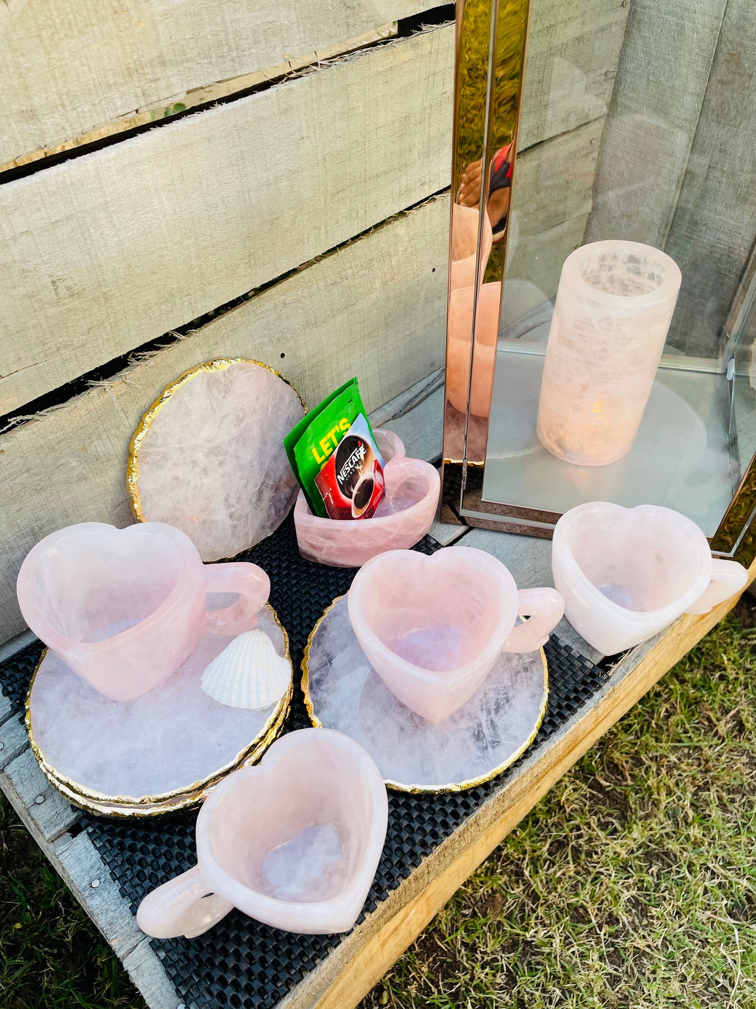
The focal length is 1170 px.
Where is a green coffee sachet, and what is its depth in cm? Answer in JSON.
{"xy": [322, 439], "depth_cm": 56.2}
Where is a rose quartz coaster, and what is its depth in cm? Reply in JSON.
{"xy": [146, 733], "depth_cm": 50.1}
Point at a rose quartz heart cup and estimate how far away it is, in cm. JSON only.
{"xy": [130, 600], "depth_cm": 53.6}
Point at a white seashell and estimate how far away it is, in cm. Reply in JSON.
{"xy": [248, 673], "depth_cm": 50.2}
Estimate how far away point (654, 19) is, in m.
0.481
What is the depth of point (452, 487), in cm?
60.5
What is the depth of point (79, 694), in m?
0.519
